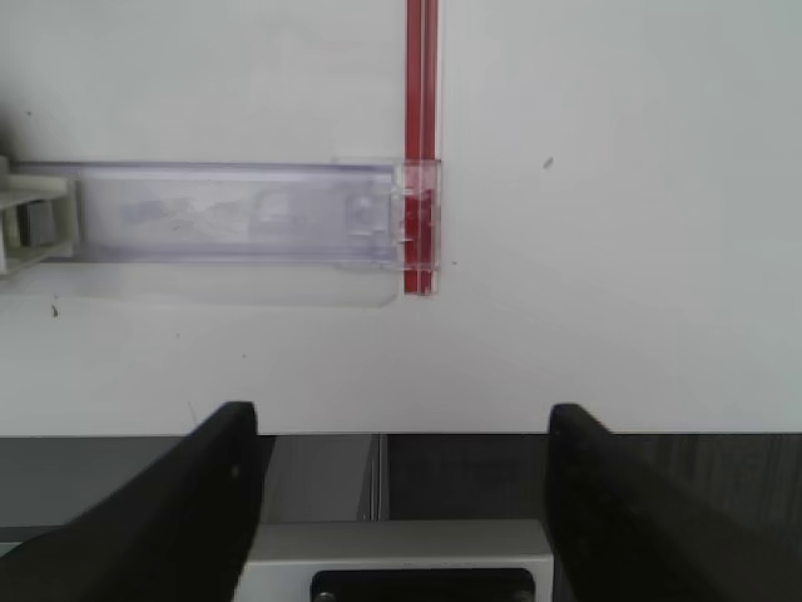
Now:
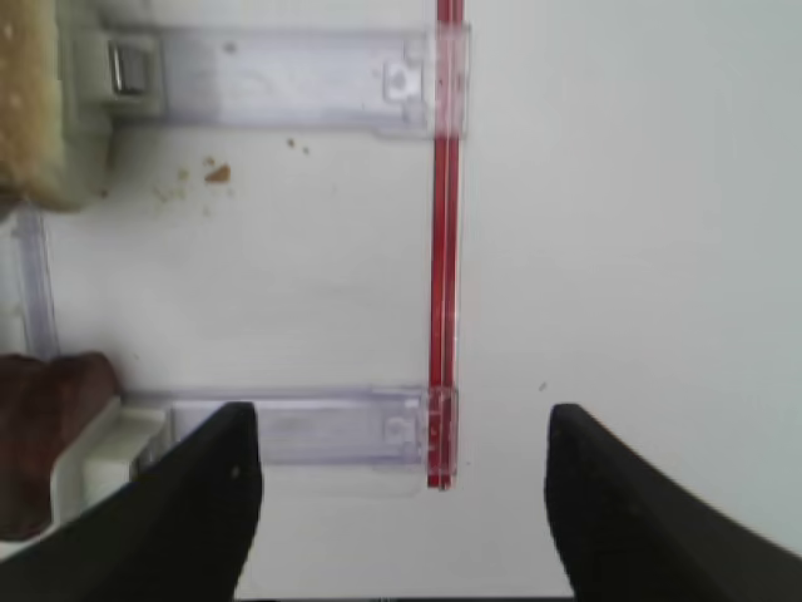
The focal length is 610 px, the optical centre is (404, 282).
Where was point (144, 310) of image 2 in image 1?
[35, 44]
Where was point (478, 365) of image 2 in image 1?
[466, 129]
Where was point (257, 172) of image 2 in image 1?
out of view
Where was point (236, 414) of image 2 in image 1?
on the gripper
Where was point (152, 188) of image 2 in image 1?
out of view
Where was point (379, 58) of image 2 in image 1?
out of view
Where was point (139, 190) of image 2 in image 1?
out of view
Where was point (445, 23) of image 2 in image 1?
out of view
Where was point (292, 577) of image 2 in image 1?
hidden
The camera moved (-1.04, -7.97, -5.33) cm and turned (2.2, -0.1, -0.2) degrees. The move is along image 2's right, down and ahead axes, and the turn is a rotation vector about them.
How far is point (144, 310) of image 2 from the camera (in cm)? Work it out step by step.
In image 1: (35, 44)
Lens distortion: small
With the camera's turn undone = (35, 44) rotated by (-2.2, 0.1, 0.2) degrees = (42, 70)
Disparity in y = 70 - 310 = -240 px
Pixels from centre = 70 - 282 = -212 px
Depth = (focal length · move down - pixels from centre · move ahead) / disparity = (610 · (-7.97) - (-212) · (-5.33)) / (-240) = (-4861.7 - 1129.96) / (-240) = -5991.66 / (-240) = 25.0 cm
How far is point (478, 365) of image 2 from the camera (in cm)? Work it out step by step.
In image 1: (466, 129)
Lens distortion: small
With the camera's turn undone = (466, 129) rotated by (-2.2, 0.1, 0.2) degrees = (467, 154)
Disparity in y = 154 - 365 = -211 px
Pixels from centre = 154 - 282 = -128 px
Depth = (focal length · move down - pixels from centre · move ahead) / disparity = (610 · (-7.97) - (-128) · (-5.33)) / (-211) = (-4861.7 - 682.24) / (-211) = -5543.94 / (-211) = 26.3 cm
